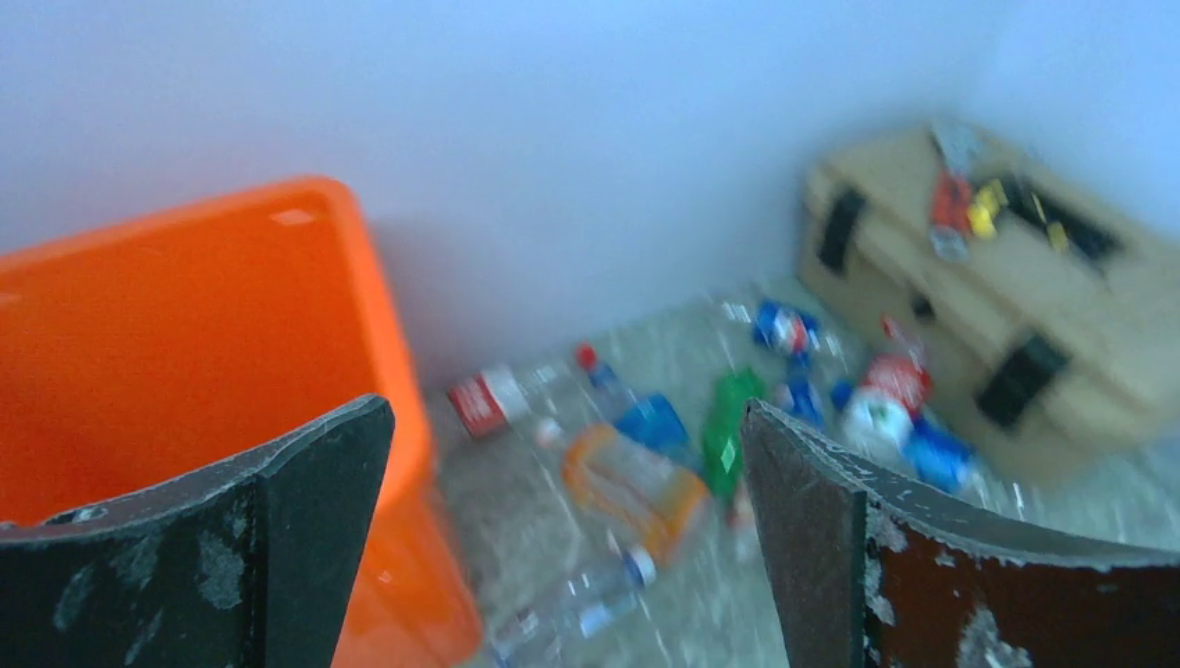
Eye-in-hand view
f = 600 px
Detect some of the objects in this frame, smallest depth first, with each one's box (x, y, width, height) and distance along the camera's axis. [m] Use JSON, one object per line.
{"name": "orange plastic bin", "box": [0, 178, 481, 490], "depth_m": 0.474}
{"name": "beige tool box", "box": [799, 128, 381, 354], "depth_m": 0.533}
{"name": "orange plastic bottle", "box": [537, 419, 173, 149], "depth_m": 0.559}
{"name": "clear plastic bottle", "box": [487, 547, 170, 121], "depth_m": 0.576}
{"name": "green plastic bottle", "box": [701, 367, 66, 137], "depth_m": 0.649}
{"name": "clear plastic bottle", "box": [448, 360, 132, 78], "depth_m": 0.709}
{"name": "clear plastic bottle", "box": [718, 299, 128, 64], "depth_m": 0.761}

